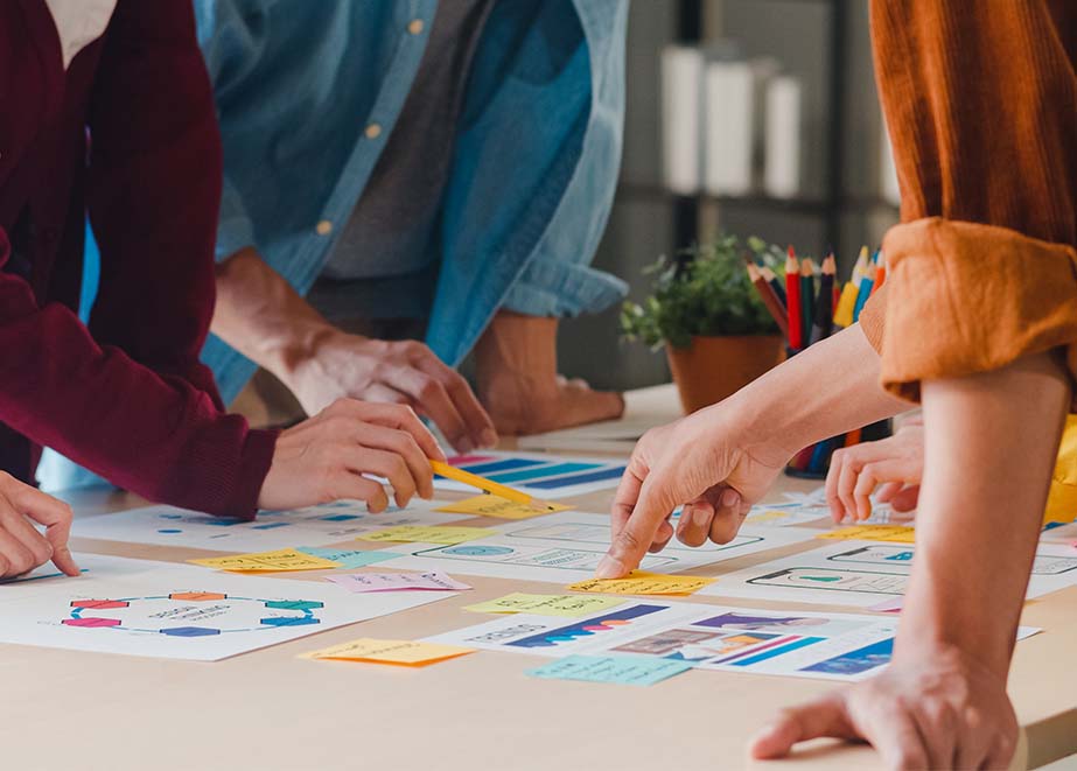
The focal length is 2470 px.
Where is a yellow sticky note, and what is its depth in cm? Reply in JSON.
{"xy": [389, 651], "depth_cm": 136.7}
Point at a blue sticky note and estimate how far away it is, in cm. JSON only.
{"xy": [612, 668], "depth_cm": 132.1}
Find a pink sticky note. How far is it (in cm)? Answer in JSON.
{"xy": [398, 582], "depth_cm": 153.1}
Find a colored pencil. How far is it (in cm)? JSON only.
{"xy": [483, 484], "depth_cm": 182.6}
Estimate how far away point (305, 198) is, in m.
2.295
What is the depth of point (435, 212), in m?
2.422
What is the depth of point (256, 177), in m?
2.295
